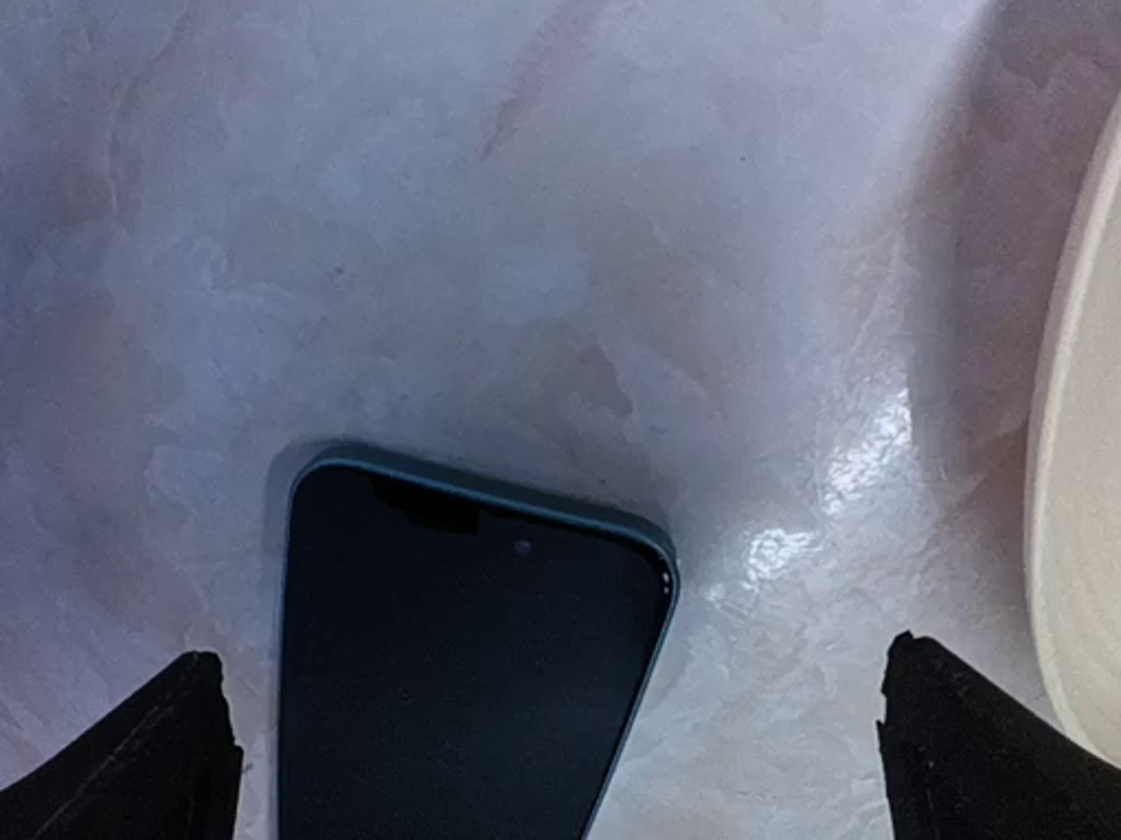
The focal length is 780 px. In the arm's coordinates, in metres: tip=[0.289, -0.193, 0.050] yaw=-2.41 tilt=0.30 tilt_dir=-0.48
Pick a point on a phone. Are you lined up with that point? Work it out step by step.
Phone: at (472, 621)
Going straight down, the gripper lands at: (576, 573)
Offset right in the picture: about -0.019 m
Offset up in the picture: about -0.012 m
Picture right, in the arm's axes = (cos(yaw), sin(yaw)) = (cos(-2.41), sin(-2.41)) = (-0.744, -0.668)
Picture up, in the arm's axes = (-sin(yaw), cos(yaw)) = (0.668, -0.744)
Move = offset right * picture right + offset up * picture up = -0.019 * (-0.744, -0.668) + (-0.012) * (0.668, -0.744) = (0.006, 0.022) m
Goal = tip + move = (0.289, -0.193) + (0.006, 0.022) = (0.295, -0.171) m
Distance to move = sqrt(0.006^2 + 0.022^2) = 0.023 m
Lined up (within 0.02 m)? 0.023 >= 0.02, so no
